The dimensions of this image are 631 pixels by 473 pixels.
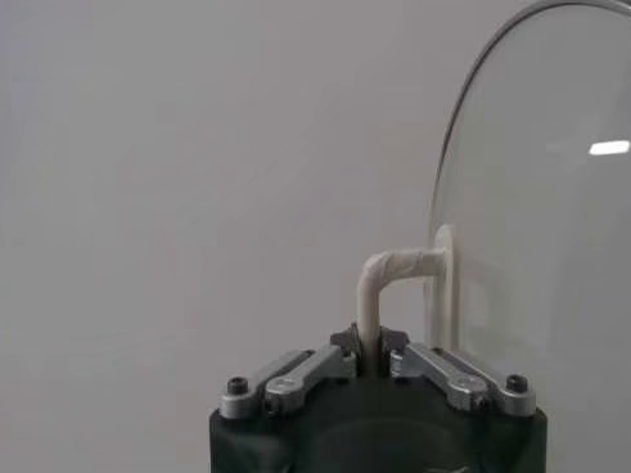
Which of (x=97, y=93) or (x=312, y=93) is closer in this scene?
(x=312, y=93)

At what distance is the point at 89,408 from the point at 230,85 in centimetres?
53.0

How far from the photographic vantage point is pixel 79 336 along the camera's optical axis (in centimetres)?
66.5

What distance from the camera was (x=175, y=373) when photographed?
632 millimetres

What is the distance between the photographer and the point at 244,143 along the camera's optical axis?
1.930ft

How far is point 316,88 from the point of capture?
1.814ft

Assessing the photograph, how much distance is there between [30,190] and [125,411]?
369 millimetres

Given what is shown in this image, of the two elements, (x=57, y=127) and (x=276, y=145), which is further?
(x=57, y=127)

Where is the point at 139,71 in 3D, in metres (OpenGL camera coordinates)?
(-0.253, 0.238, -0.624)

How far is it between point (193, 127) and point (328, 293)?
0.302m

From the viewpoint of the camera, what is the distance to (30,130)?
0.672 metres

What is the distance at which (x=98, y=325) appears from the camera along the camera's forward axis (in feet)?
2.152

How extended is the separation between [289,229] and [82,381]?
408mm

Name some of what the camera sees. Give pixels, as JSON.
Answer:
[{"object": "lid", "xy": [599, 258]}]

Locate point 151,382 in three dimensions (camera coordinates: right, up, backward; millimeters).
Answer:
(-243, -216, -639)

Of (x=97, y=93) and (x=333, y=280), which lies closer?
(x=333, y=280)

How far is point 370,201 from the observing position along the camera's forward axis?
53.9 cm

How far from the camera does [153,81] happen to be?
61.9cm
